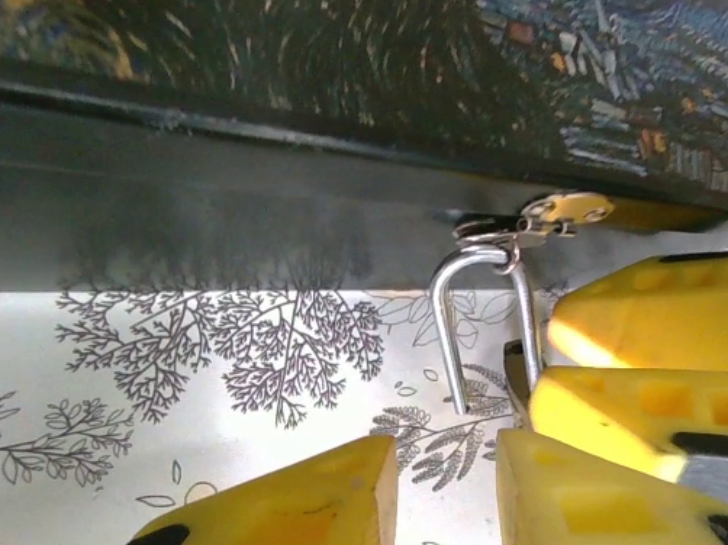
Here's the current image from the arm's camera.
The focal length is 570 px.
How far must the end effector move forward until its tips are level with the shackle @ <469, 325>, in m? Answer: Around 0.091 m
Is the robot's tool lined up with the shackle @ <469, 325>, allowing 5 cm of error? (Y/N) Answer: Y
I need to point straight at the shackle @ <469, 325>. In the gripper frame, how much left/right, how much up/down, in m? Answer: Right by 0.009 m, down by 0.033 m
